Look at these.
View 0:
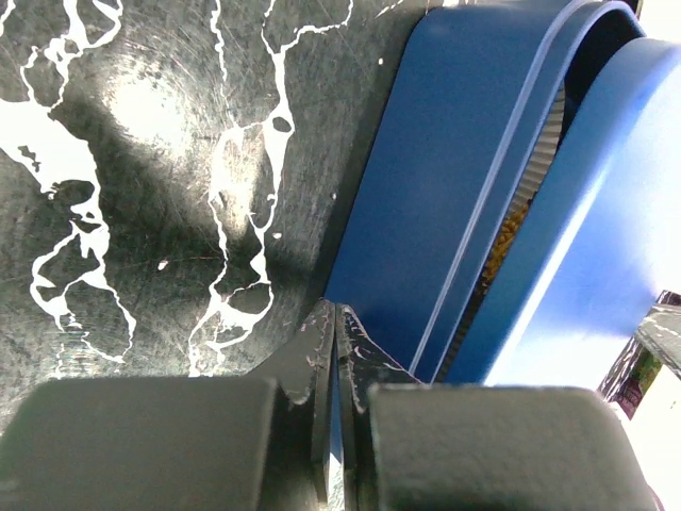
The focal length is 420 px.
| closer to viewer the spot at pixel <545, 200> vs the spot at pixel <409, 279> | The spot at pixel <545, 200>. |
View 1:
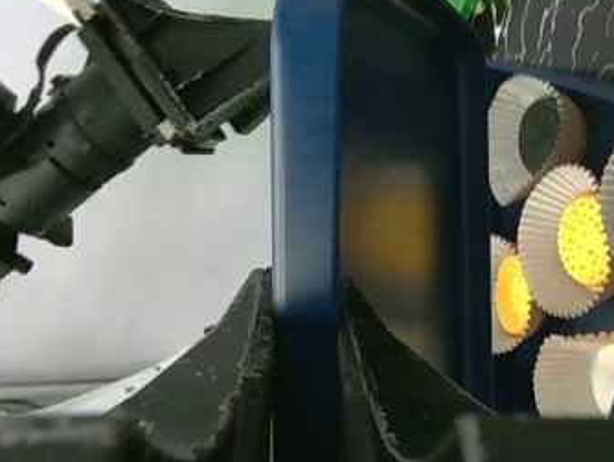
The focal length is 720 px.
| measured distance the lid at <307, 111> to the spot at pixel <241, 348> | 4 cm. |
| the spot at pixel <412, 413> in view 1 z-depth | 8 cm. |
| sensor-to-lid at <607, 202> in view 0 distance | 11 cm. |
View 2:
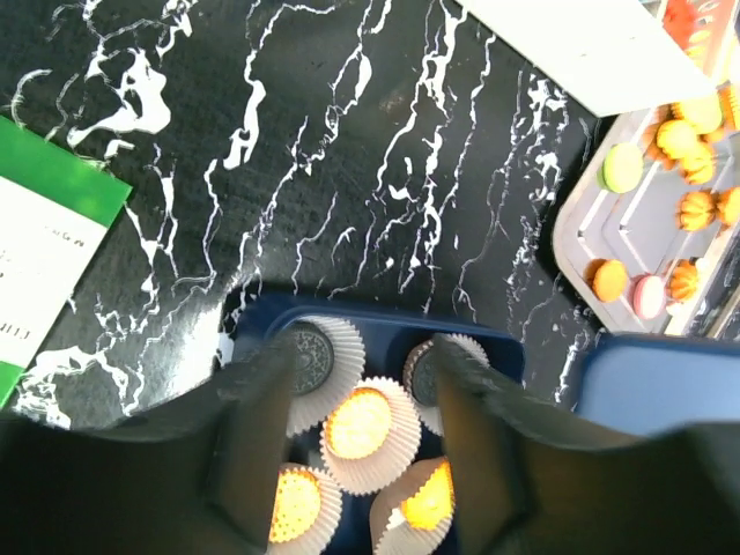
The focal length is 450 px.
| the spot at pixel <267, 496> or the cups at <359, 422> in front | The spot at pixel <267, 496>. |
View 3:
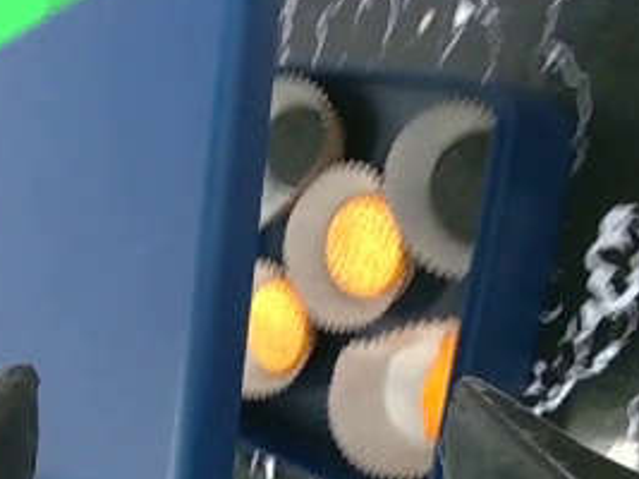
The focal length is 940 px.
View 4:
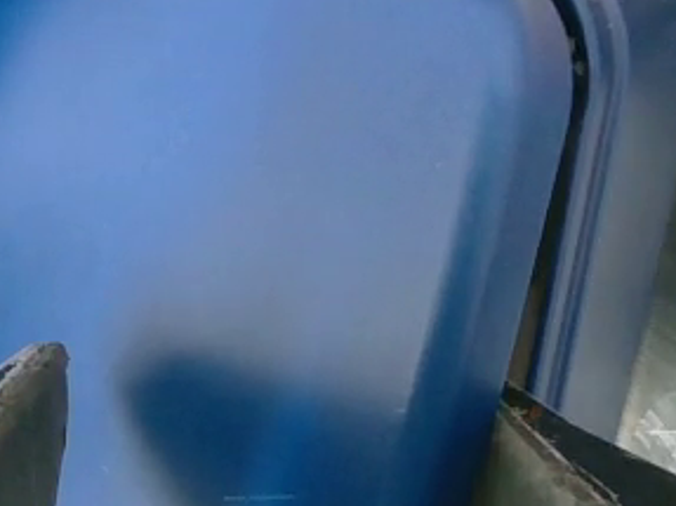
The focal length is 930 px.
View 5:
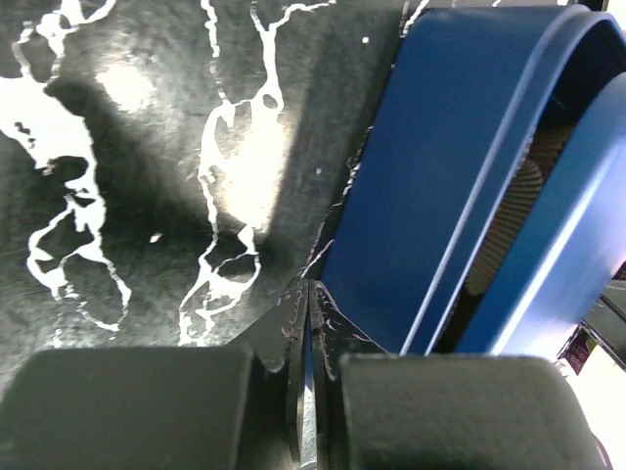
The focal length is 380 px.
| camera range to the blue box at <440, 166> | 13 cm. |
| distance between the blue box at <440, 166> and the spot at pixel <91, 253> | 11 cm. |
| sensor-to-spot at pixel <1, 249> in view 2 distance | 19 cm. |
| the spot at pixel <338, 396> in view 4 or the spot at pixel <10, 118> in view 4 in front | The spot at pixel <338, 396> in view 4. |
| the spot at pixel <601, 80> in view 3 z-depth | 40 cm. |
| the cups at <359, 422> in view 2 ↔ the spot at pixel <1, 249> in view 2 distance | 21 cm. |
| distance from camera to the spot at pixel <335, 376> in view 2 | 28 cm. |
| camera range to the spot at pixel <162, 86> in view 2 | 23 cm. |
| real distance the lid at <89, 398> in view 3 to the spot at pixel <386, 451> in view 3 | 25 cm. |
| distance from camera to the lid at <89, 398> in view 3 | 21 cm. |
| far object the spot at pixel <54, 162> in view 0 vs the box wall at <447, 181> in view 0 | The box wall at <447, 181> in view 0. |
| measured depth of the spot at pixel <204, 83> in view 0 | 11 cm. |
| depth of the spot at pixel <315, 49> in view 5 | 13 cm. |
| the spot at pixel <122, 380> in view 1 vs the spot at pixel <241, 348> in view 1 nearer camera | The spot at pixel <241, 348> in view 1. |
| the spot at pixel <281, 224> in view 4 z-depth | 14 cm. |
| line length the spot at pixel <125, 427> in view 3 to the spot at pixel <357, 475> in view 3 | 26 cm. |
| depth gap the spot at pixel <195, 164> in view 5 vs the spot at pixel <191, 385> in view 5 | 9 cm. |
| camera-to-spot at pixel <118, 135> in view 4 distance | 16 cm. |
